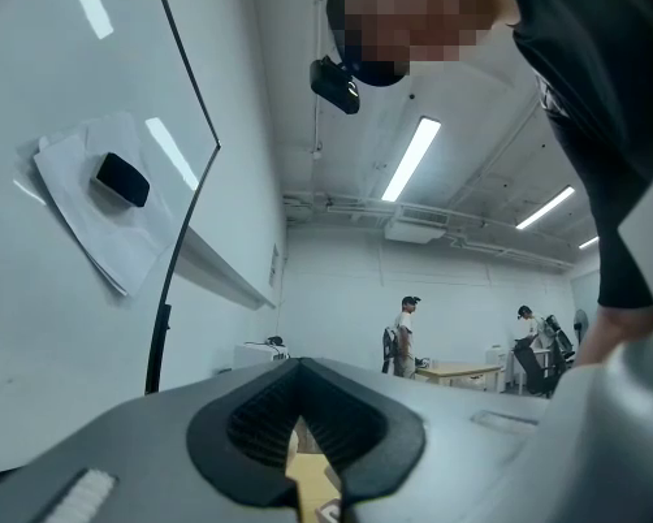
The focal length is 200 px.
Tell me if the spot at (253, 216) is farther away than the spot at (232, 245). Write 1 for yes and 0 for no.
1
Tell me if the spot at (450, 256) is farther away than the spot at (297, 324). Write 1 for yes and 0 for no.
1
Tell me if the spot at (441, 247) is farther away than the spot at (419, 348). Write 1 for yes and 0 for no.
1
